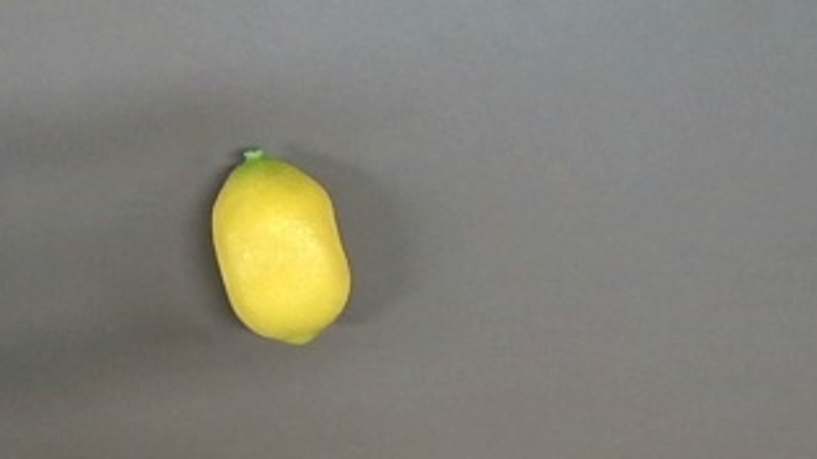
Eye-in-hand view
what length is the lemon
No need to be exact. Roughly 9 cm.
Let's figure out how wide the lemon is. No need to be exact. Roughly 6 cm.
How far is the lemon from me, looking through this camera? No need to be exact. Roughly 45 cm.
